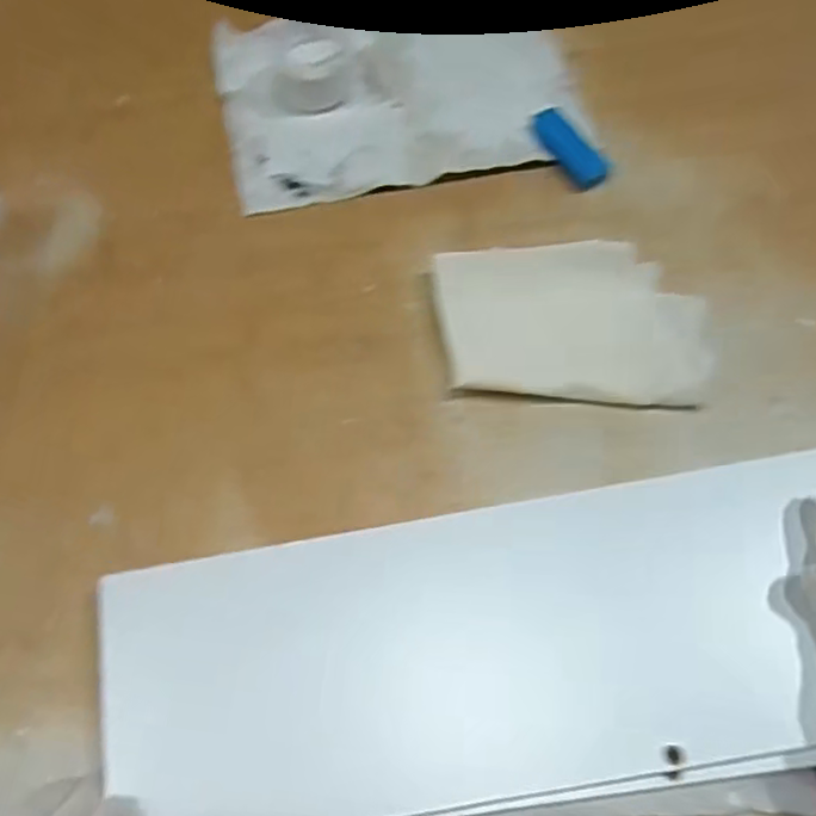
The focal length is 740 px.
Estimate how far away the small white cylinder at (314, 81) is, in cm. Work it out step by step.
Endpoints: (272, 83), (348, 83)
True size ≈ 6.0 cm
Size in pixels = 348 - 272 = 76 px
Distance from the camera = focal length × true size / size in pixels = 740 × 6.0 / 76 = 58.4 cm
